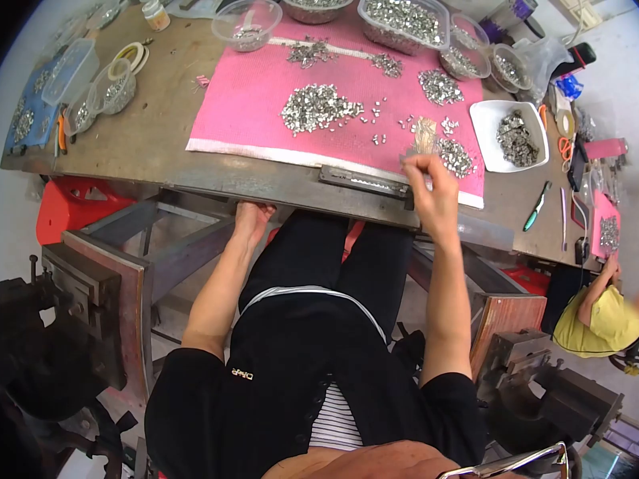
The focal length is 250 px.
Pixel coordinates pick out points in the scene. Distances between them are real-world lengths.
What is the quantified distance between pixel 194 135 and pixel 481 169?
1.674 feet

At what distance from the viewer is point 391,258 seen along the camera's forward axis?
1.696 ft

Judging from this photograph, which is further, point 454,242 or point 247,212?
point 247,212

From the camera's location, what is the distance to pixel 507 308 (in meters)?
0.47

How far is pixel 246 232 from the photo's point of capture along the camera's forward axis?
438 mm

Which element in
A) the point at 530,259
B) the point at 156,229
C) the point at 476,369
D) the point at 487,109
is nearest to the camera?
the point at 487,109

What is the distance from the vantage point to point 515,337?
0.42m

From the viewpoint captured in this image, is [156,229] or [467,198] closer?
[467,198]

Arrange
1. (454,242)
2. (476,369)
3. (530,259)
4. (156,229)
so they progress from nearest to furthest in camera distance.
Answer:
1. (454,242)
2. (476,369)
3. (156,229)
4. (530,259)

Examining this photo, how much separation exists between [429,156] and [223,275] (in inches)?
14.98

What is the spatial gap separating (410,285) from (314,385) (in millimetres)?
783

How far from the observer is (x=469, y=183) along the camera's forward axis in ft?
1.25

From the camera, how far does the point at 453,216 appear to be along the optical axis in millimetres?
292

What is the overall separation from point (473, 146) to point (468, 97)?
0.360 ft

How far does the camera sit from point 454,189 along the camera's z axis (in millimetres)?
275

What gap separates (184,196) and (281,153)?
81.0 cm

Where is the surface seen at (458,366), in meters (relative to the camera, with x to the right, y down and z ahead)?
(0.206, 0.195, 0.292)

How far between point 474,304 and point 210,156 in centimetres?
65.5

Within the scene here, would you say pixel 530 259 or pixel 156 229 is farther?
pixel 530 259

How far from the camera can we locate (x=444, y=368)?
29.8cm

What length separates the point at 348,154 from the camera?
1.173ft

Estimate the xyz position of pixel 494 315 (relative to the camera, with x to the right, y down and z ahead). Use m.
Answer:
(0.420, 0.188, 0.465)

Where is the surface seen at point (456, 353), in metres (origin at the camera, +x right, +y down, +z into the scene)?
(0.213, 0.182, 0.316)
